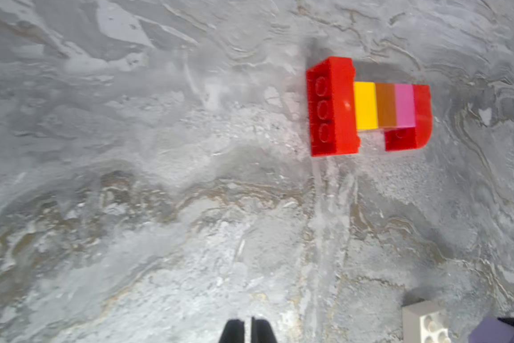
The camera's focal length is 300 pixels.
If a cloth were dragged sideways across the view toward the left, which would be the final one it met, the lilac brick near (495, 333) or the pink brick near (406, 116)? the pink brick
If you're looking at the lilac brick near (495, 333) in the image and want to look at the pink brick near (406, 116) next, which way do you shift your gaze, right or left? left
